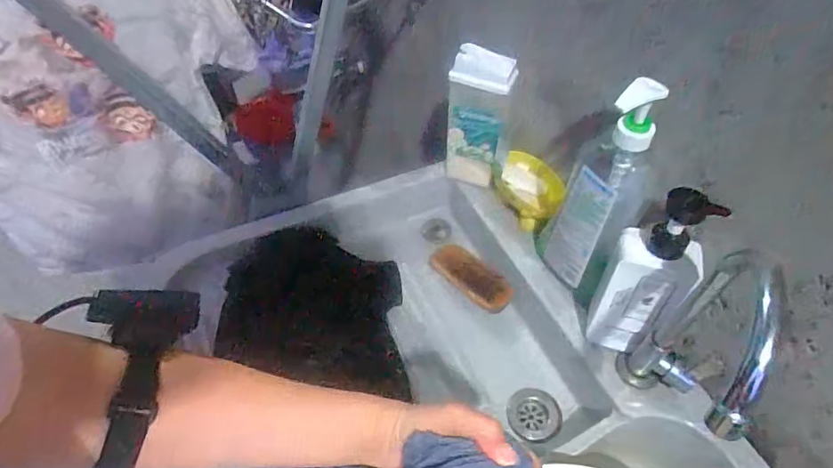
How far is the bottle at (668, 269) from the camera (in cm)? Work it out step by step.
Edge pixels: (691, 188), (620, 351)
Real size across the view ≈ 18.9 cm
Size in the image = √((691 - 620)² + (351 - 188)²) = 178 px
Focal length ≈ 510 px
Distance from the camera = focal length × real size / size in the image = 510 × 18.9 / 178 = 54.2 cm
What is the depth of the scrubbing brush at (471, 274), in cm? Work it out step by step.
Edge pixels: (435, 249), (507, 304)
Real size across the view ≈ 13.1 cm
Size in the image = √((507 - 435)² + (304 - 249)²) = 91 px
Distance from the camera = focal length × real size / size in the image = 510 × 13.1 / 91 = 73.4 cm
